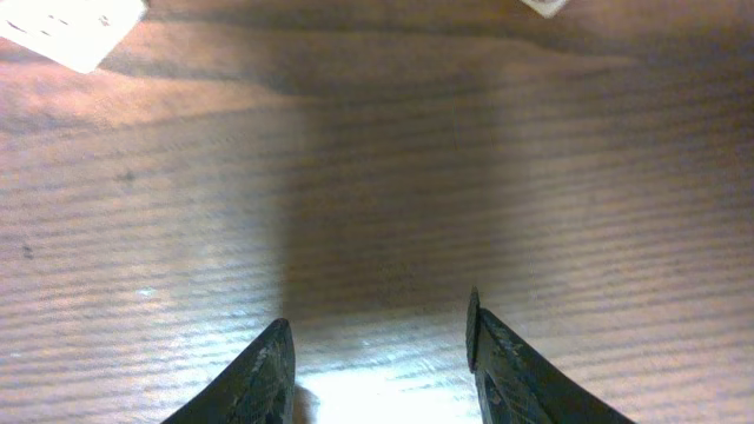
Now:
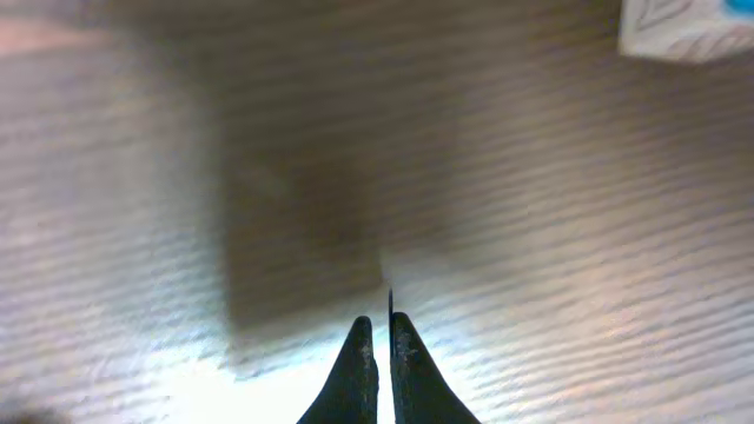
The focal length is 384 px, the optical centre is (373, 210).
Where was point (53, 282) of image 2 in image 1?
[226, 301]
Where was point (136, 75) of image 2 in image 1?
[320, 133]
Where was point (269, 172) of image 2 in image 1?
[421, 225]
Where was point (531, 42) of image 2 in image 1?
[669, 129]
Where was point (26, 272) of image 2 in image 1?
[207, 290]
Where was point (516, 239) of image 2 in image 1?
[642, 311]
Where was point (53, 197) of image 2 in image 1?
[239, 228]
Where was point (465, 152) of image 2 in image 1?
[599, 223]
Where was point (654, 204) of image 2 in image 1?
out of view
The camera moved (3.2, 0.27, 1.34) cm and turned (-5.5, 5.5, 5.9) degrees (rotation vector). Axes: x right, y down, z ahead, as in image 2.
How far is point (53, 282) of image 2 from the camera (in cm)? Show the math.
In image 1: (226, 301)
Lens distortion: small
Without the rotation = (226, 301) rotated by (5.5, -5.5, -5.9) degrees = (194, 283)
Parallax in x = 194 - 53 = 141 px
Pixels from centre = 194 - 373 = -179 px
Depth = (focal length · move right - pixels from centre · move ahead) / parallax = (384 · 3.2 - (-179) · 1.34) / 141 = (1228.8 - (-239.86)) / 141 = 1468.66 / 141 = 10.4 cm
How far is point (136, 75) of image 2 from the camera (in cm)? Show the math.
In image 1: (320, 133)
Lens distortion: small
Without the rotation = (320, 133) rotated by (5.5, -5.5, -5.9) degrees = (270, 100)
Parallax in x = 270 - 136 = 134 px
Pixels from centre = 270 - 373 = -103 px
Depth = (focal length · move right - pixels from centre · move ahead) / parallax = (384 · 3.2 - (-103) · 1.34) / 134 = (1228.8 - (-138.02)) / 134 = 1366.82 / 134 = 10.2 cm
